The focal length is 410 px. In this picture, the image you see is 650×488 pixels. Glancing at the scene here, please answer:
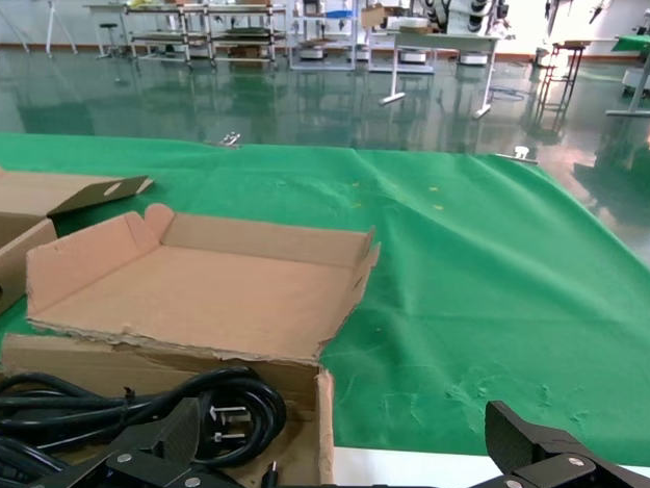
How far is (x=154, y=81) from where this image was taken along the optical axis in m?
4.315

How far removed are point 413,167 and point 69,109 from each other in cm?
390.8

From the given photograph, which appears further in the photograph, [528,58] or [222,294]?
[528,58]

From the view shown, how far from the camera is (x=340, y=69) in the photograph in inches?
176.07

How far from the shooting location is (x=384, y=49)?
4.636 metres

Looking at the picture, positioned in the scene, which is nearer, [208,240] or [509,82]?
[208,240]

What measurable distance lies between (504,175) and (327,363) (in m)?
0.452

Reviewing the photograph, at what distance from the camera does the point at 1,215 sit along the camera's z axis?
0.421 m

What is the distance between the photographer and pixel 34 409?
0.854ft

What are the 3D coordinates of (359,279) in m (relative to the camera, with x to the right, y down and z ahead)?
(0.030, 0.030, 0.352)

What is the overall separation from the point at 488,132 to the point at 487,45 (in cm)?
55.9

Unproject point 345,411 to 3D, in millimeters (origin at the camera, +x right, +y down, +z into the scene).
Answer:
(15, 117, 284)

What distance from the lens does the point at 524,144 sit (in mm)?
2631

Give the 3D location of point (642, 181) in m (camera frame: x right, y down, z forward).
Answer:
(1.705, -0.336, 2.145)

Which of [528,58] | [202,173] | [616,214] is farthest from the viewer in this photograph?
[528,58]

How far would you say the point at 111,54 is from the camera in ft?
18.045

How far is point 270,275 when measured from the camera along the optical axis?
403mm

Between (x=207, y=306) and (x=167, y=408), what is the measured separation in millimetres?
102

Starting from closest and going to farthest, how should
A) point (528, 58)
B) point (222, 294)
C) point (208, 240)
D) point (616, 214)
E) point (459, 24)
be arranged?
point (222, 294) → point (208, 240) → point (616, 214) → point (459, 24) → point (528, 58)

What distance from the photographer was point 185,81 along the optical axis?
14.075 ft

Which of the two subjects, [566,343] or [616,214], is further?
[616,214]

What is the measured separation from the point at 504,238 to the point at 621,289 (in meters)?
0.124

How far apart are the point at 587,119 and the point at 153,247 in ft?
11.447
